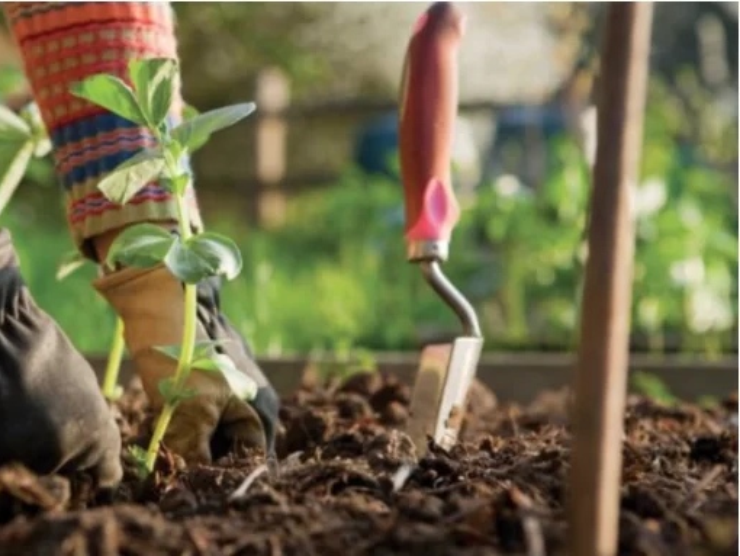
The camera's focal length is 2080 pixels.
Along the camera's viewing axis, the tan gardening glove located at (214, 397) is 134.1 centimetres out.
